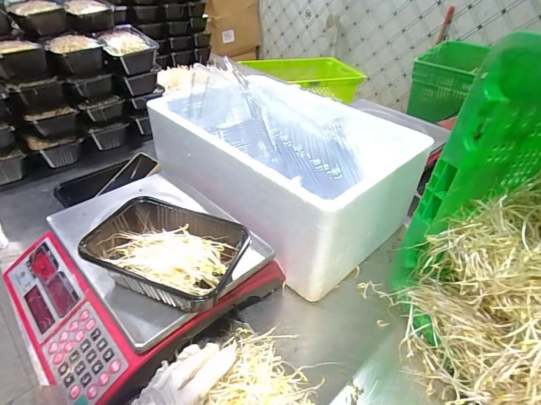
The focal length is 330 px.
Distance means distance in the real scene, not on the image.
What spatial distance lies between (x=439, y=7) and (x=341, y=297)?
73.19 inches

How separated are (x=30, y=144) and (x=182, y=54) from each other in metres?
1.00

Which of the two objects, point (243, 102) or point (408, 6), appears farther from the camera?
point (408, 6)

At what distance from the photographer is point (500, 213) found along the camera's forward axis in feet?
1.46

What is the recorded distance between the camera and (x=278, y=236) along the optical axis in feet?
1.76

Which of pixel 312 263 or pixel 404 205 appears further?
pixel 404 205

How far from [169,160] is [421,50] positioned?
187.6 cm

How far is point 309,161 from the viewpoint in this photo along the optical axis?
62.2cm

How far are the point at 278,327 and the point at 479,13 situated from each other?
188.7 cm

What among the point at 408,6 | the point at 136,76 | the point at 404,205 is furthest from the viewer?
the point at 408,6

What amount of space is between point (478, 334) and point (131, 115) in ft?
3.15

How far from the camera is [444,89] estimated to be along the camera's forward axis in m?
1.54

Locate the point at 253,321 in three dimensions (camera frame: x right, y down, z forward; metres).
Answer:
(-0.026, 0.185, 0.520)

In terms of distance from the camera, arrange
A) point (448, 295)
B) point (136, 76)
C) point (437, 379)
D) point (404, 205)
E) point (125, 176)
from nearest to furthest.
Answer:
1. point (437, 379)
2. point (448, 295)
3. point (404, 205)
4. point (125, 176)
5. point (136, 76)

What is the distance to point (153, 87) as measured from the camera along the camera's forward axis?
37.79 inches

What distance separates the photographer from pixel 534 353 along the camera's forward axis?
0.36 meters

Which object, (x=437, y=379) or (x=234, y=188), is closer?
(x=437, y=379)

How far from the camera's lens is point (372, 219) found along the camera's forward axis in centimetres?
54.6

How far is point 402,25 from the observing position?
6.415 ft

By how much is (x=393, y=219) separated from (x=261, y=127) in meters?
0.32

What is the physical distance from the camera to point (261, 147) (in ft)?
2.30

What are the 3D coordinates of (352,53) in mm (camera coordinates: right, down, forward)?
(570, -1040, 2327)

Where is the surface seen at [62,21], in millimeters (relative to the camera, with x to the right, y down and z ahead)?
(-575, -501, 922)
